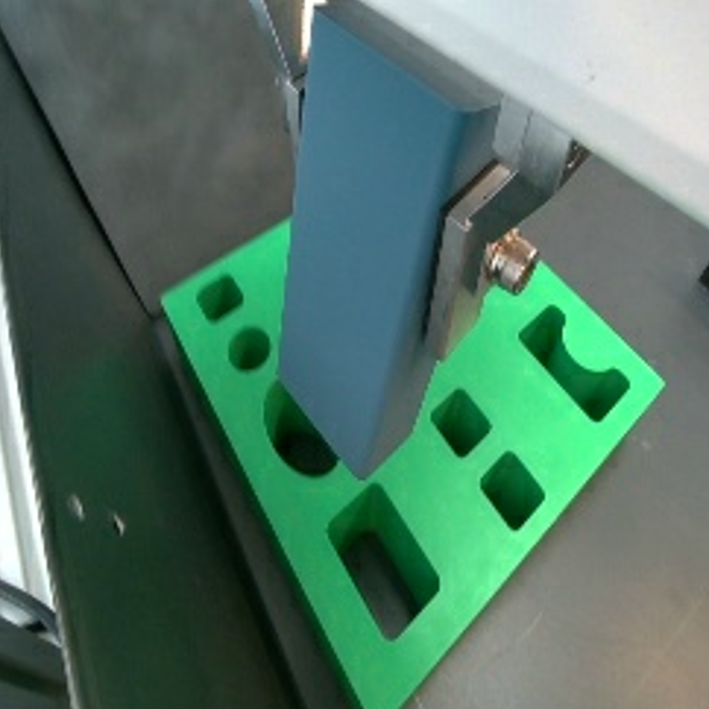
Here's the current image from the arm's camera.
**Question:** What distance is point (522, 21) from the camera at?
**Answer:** 6.8cm.

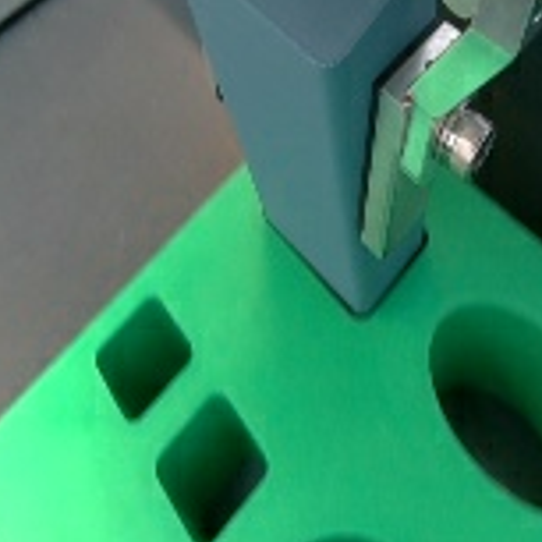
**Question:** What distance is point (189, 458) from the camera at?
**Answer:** 18.5cm.

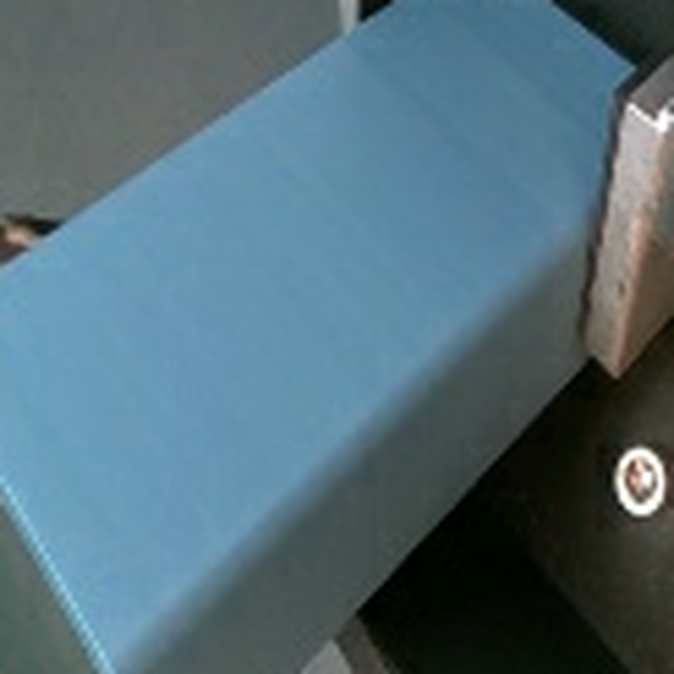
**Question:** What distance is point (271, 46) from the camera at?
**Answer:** 22.5cm.

